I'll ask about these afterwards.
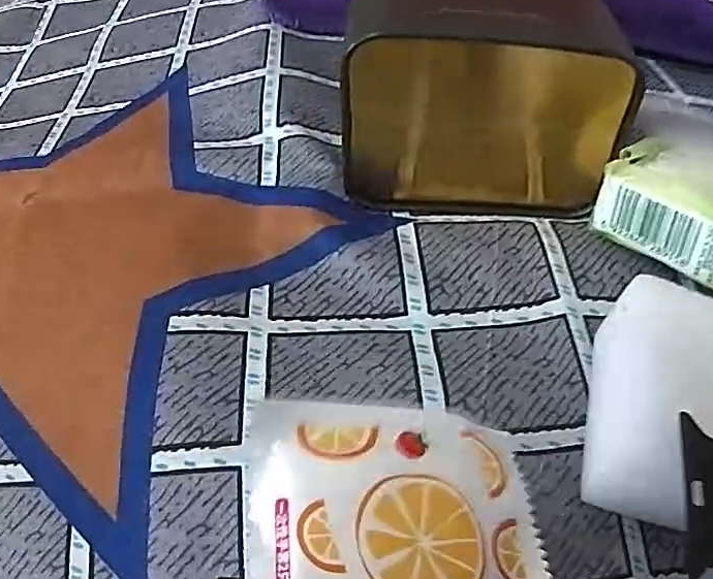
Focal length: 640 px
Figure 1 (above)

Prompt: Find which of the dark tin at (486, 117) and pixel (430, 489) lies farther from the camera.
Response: the dark tin at (486, 117)

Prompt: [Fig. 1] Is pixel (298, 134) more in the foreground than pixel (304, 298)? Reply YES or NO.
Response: NO

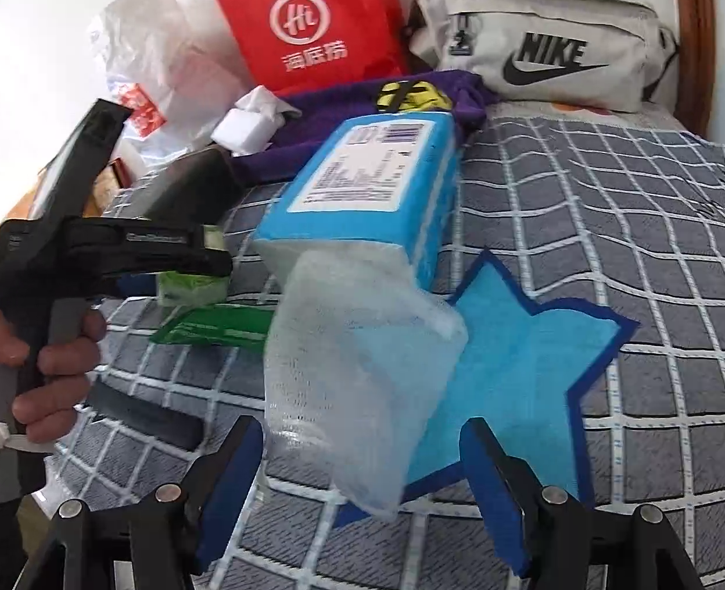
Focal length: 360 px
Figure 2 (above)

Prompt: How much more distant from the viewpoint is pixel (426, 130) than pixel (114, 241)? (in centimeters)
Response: 8.4 cm

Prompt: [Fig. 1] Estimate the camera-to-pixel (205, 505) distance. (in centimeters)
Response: 13.4 cm

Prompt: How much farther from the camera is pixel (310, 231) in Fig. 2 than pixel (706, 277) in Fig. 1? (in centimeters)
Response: 2.5 cm

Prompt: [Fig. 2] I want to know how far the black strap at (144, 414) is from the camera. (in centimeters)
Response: 19.7 cm

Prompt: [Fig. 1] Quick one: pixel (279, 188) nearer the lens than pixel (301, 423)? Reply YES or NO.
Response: NO

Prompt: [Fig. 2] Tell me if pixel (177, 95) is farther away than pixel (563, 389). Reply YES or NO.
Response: YES

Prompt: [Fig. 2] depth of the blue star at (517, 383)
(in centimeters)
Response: 14.9 cm

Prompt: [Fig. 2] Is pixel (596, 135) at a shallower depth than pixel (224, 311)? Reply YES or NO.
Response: NO

